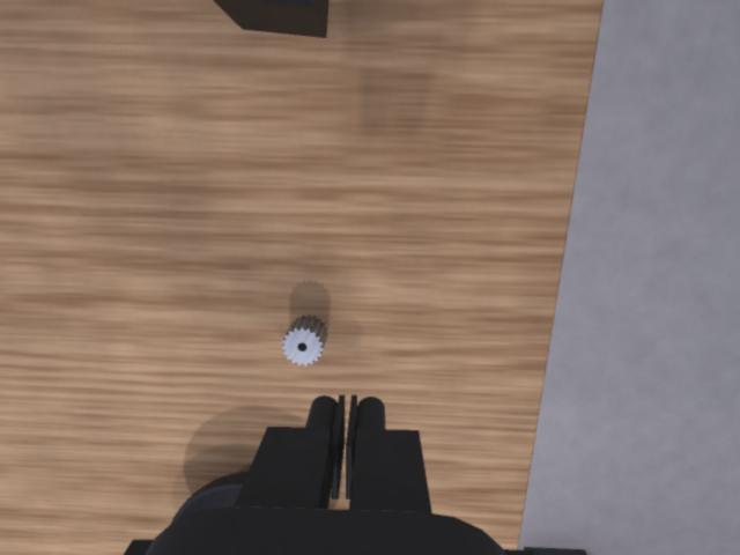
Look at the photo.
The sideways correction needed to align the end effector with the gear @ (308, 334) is 3 centimeters left.
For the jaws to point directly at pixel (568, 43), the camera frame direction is up.
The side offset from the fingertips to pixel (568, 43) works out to 12 centimeters right.
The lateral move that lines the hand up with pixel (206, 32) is 9 centimeters left.
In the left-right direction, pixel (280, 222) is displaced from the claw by 5 centimeters left.
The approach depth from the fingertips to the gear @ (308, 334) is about 8 centimeters.
